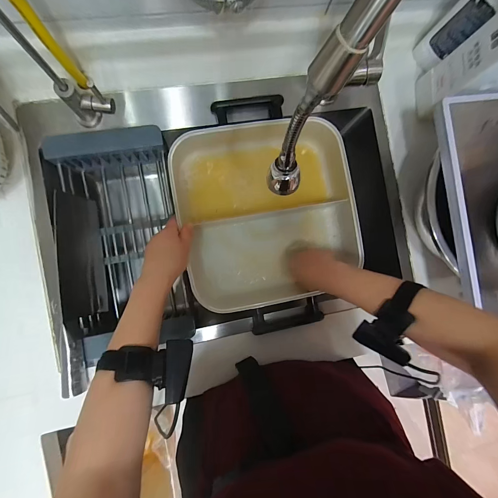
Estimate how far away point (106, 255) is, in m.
0.444
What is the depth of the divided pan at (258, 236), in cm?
50.3
